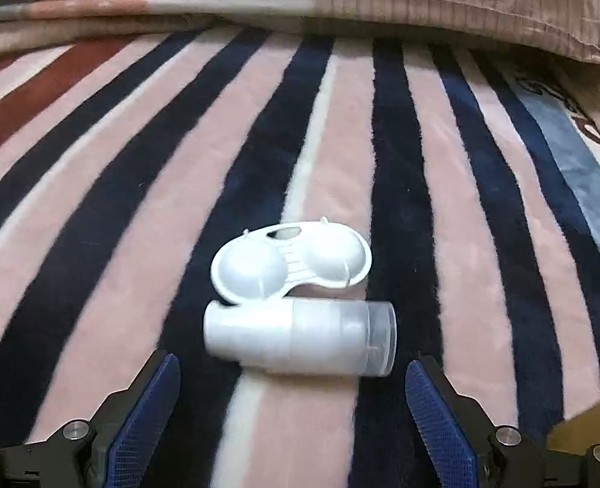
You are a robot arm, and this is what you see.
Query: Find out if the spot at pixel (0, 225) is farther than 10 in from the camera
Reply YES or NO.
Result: NO.
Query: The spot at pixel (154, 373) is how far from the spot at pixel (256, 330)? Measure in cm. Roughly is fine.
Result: 3 cm.
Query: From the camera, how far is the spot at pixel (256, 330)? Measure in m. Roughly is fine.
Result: 0.11 m.
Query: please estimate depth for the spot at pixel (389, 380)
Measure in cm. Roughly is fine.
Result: 12 cm.
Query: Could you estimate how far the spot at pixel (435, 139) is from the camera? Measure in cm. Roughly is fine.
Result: 23 cm.
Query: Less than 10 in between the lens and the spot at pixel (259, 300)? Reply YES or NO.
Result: YES.
